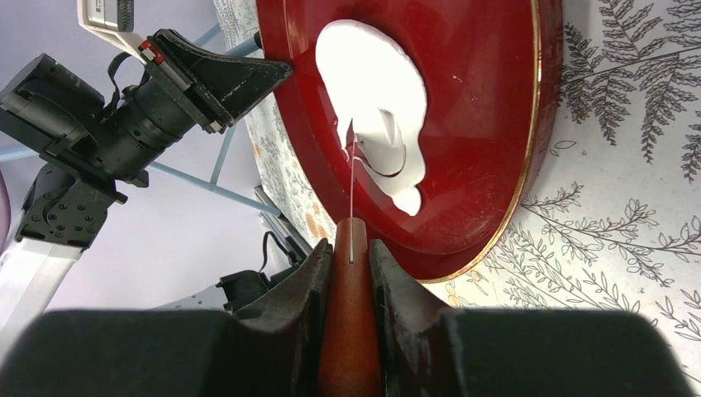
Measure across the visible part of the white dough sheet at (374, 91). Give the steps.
Actual span ≈ 13.7 cm
Opposite edges: (354, 21), (411, 215)
Span in the image = √((411 − 354)² + (215 − 21)²) = 202 px
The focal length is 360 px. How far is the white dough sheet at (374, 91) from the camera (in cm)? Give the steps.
Depth = focal length × actual span ÷ span in the image = 360 × 13.7 ÷ 202 = 24.4 cm
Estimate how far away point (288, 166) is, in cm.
51.7
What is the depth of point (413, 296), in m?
0.086
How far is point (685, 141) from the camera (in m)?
0.114
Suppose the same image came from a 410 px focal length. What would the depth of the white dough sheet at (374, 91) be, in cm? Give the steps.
Depth = focal length × actual span ÷ span in the image = 410 × 13.7 ÷ 202 = 27.8 cm
